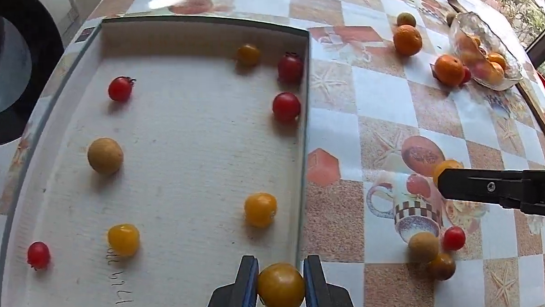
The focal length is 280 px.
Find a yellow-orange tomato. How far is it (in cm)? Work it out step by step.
Position in the image: (259, 206)
Edges: (260, 192), (260, 227)
Size in the image = 227 - 192 = 35 px
Real size ≈ 2.2 cm
Depth = focal length × real size / size in the image = 280 × 2.2 / 35 = 17.6 cm
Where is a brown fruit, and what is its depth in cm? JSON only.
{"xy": [105, 156], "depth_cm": 16.6}
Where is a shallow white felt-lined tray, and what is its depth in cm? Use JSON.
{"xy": [201, 140], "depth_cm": 20.5}
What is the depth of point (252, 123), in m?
0.217
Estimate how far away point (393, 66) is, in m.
0.271
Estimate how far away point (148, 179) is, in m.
0.188
